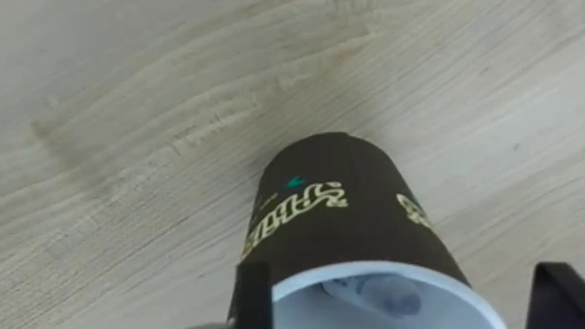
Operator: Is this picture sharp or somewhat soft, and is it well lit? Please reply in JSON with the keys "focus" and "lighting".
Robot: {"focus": "somewhat soft", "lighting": "well lit"}
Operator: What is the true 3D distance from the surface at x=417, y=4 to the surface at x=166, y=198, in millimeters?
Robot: 125 mm.
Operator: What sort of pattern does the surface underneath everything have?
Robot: Pale, streaky wood grain
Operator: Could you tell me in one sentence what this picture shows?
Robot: A dark cup with a white rim and interior lies on a pale wood-look surface, with dark gripper fingers at the bottom edge of the view.
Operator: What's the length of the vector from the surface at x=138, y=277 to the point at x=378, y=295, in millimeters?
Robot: 116 mm.
